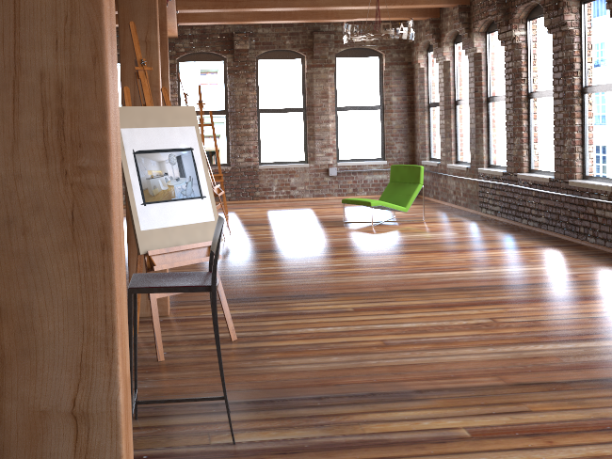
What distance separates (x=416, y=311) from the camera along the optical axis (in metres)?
6.29

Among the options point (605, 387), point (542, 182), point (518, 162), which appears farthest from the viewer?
point (518, 162)

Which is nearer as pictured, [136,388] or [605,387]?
[136,388]

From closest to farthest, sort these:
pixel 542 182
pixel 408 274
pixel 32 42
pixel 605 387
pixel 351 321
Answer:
1. pixel 32 42
2. pixel 605 387
3. pixel 351 321
4. pixel 408 274
5. pixel 542 182

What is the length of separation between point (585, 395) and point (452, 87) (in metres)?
10.0

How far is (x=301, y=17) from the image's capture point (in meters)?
13.4

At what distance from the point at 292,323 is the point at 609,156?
15.5ft

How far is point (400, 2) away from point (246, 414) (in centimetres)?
922

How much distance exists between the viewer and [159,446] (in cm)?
376

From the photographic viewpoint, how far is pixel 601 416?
4.06m

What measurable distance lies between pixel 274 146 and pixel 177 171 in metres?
10.3

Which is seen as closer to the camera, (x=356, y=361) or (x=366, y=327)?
(x=356, y=361)

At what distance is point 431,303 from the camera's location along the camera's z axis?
657cm

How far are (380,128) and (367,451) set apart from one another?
12.6 m

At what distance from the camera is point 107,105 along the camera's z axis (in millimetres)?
1808

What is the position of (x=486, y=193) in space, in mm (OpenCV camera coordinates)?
(2609, -534, 12261)

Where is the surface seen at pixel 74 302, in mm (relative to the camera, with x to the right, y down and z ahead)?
(-515, 162, 1848)

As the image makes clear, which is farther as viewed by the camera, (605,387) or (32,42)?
(605,387)

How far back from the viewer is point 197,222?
18.0ft

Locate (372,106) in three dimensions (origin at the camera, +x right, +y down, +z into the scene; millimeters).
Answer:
(1261, -2340, 15841)

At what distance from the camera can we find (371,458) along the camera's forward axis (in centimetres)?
360

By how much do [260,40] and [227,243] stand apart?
20.4 feet

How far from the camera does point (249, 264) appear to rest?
8567 mm
